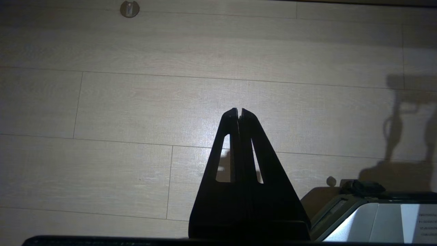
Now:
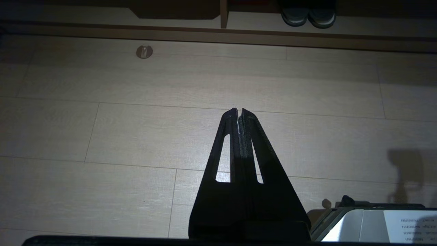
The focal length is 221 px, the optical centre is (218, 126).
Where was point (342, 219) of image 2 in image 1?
[353, 213]
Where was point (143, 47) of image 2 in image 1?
[128, 3]
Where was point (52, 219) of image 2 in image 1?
[46, 198]
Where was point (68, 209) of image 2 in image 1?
[61, 188]
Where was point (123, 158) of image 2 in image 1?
[115, 134]
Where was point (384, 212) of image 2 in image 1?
[401, 206]
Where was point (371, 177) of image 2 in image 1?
[381, 154]
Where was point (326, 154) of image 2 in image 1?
[334, 130]
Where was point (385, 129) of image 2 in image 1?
[403, 101]
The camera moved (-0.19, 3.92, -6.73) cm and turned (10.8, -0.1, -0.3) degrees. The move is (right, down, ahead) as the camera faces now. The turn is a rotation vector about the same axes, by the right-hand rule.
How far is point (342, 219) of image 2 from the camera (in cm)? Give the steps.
In image 1: (353, 213)
Lens distortion: small
Corrected for the turn = (353, 213) rotated by (-10.8, 0.1, 0.3) degrees = (367, 267)
Shift in y = 267 - 219 = 48 px
Pixels from centre = 267 - 126 = 141 px
Depth = (focal length × move down - pixels from centre × move ahead) / shift = (221 × 3.92 - 141 × (-6.73)) / 48 = (866.32 - (-948.93)) / 48 = 1815.25 / 48 = 37.8 cm
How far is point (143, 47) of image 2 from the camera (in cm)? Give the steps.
In image 1: (128, 3)
Lens distortion: small
Corrected for the turn = (128, 3) rotated by (-10.8, 0.1, 0.3) degrees = (136, 53)
Shift in x = 136 - 143 = -7 px, too small to triangulate
Estimated depth ≈ 79.5 cm
